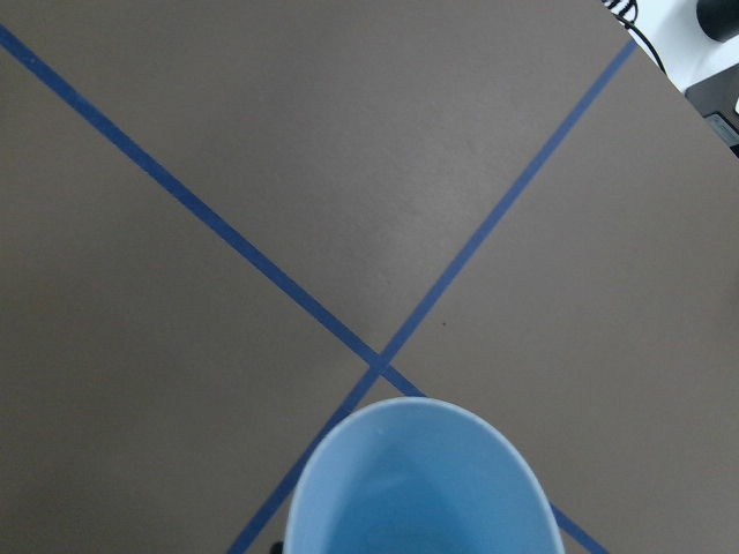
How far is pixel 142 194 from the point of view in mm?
346

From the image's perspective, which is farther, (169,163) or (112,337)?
(169,163)

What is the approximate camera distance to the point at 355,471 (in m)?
0.16

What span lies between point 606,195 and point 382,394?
0.27m

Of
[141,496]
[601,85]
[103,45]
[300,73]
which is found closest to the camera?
[141,496]

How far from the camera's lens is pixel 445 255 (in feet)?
1.35

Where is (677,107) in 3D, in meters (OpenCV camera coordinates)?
(0.296, -0.161, 0.511)

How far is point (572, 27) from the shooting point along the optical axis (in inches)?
18.92

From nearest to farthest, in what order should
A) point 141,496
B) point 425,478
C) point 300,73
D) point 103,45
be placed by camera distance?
point 425,478 < point 141,496 < point 103,45 < point 300,73

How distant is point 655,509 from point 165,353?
41.4 centimetres

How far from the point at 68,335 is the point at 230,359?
0.10 metres

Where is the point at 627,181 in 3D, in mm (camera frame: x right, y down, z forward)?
(232, -84, 480)

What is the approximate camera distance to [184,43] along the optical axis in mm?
366

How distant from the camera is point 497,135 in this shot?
1.447 feet

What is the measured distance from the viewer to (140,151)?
349 mm

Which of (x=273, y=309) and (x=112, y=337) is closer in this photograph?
(x=112, y=337)

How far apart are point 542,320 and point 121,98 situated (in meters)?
0.35

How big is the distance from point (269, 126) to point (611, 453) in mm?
376

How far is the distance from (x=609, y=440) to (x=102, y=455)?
1.249 feet

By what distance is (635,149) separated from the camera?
48.8 centimetres

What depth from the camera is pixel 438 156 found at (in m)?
0.42

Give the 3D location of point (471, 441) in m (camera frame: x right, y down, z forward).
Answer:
(0.028, 0.046, 0.147)
